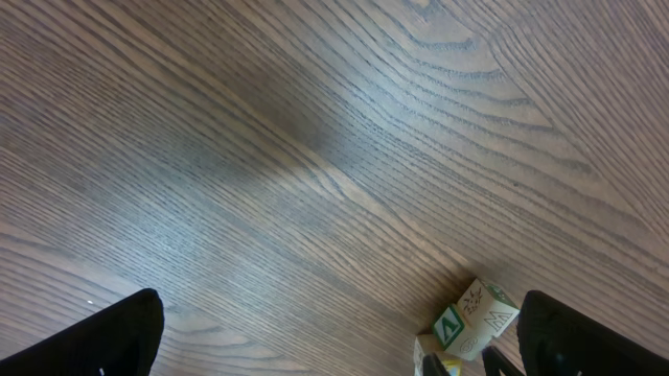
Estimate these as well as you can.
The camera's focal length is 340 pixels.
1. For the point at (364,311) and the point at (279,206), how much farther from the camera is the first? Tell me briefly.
The point at (364,311) is 4.5 cm farther back.
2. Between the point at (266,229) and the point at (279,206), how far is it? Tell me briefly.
Just about 2.1 cm.
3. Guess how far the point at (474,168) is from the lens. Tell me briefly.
It's about 25.3 cm away.
